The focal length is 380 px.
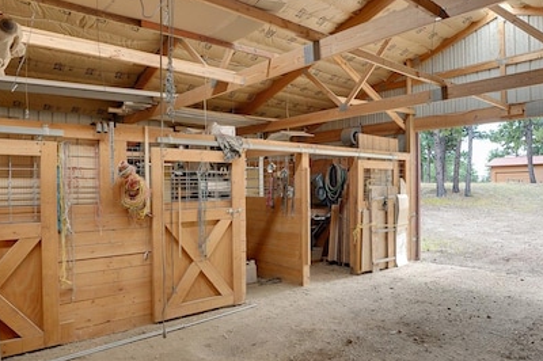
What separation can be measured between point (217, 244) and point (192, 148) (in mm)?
1302

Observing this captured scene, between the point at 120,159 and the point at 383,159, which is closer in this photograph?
the point at 120,159

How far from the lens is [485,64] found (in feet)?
23.4

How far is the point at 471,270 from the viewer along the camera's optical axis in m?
6.91

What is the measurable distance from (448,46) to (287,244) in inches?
209

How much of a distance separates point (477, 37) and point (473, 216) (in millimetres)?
7210

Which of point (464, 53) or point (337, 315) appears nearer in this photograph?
point (337, 315)

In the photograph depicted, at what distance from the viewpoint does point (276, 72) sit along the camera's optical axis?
429cm

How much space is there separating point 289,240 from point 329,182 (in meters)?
1.51

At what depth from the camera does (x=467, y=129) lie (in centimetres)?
1864

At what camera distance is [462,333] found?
4.04 m

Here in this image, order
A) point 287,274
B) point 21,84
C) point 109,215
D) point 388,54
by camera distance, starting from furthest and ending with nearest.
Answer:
1. point 388,54
2. point 287,274
3. point 21,84
4. point 109,215

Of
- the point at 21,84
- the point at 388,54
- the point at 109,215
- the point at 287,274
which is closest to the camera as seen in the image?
the point at 109,215

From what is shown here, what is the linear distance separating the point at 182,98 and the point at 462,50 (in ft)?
18.6

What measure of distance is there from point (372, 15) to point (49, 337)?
613cm

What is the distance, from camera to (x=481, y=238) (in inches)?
396

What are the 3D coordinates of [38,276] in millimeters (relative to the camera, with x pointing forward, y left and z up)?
(3823, 2266, -938)

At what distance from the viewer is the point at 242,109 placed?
8.81m

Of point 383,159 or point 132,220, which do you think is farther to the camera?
point 383,159

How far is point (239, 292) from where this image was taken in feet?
16.9

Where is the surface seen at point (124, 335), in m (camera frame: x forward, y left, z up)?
(4.15, 1.57, -1.67)

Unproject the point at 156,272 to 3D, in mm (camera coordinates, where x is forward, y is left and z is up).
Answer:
(4495, 1326, -1070)

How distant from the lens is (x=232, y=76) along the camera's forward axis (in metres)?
4.77
